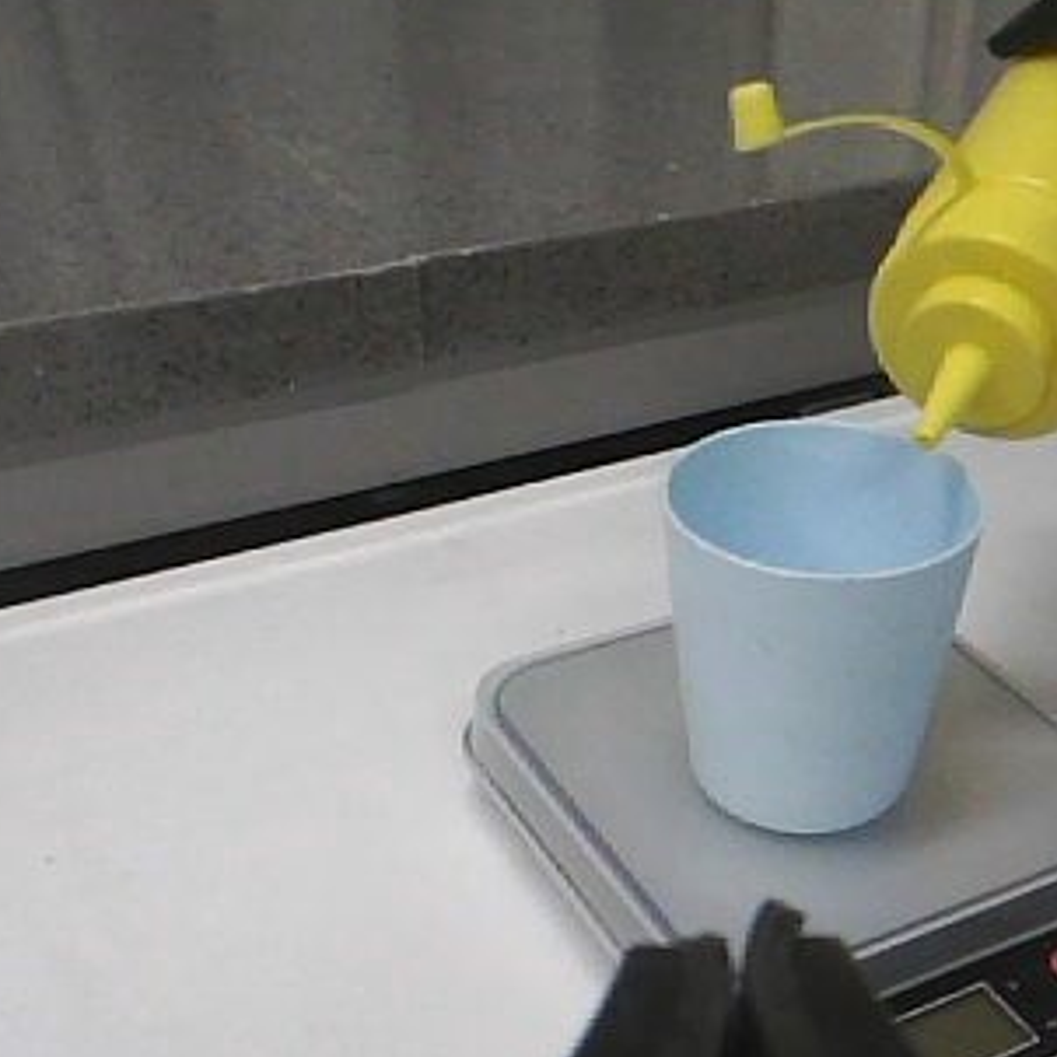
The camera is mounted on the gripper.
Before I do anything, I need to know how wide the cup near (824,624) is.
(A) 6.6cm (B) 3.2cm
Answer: A
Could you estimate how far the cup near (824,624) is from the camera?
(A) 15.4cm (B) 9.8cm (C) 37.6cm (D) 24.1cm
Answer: C
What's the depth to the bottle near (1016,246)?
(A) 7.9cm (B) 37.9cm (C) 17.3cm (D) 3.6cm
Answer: B
